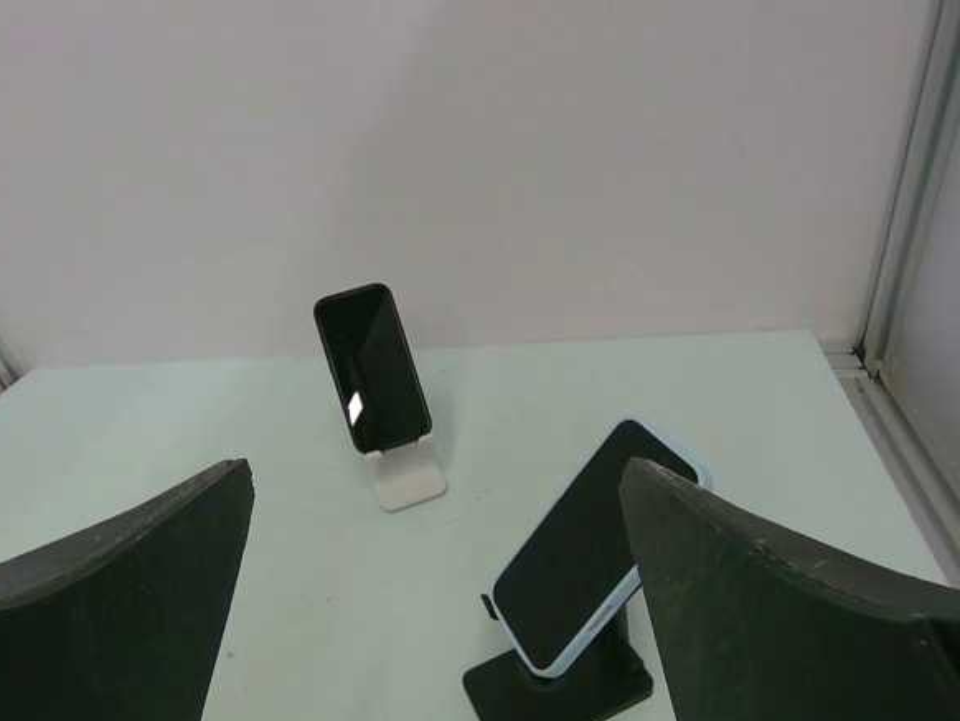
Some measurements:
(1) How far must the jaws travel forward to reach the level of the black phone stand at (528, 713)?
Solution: 0.9 inches ahead.
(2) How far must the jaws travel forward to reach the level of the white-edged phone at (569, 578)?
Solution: 2.8 inches ahead.
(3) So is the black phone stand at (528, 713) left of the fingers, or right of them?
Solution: From what I can see, right.
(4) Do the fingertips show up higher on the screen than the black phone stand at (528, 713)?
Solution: Yes.
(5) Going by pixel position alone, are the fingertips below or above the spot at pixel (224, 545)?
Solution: In the 2D image, the fingertips are above the spot at pixel (224, 545).
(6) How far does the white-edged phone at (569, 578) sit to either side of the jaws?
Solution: About 2.9 inches to the right, I think.
